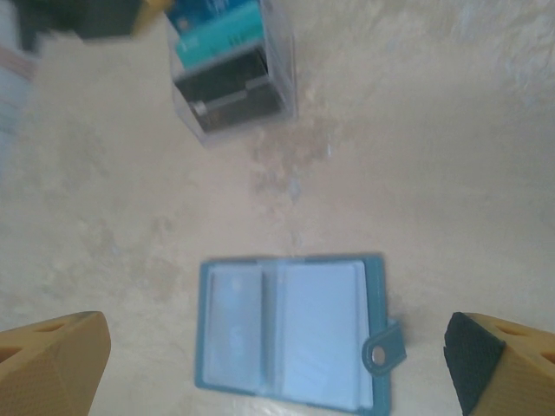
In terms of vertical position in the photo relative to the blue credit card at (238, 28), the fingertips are further down.
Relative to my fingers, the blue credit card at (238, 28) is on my left.
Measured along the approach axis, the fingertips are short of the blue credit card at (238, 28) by 10 inches.
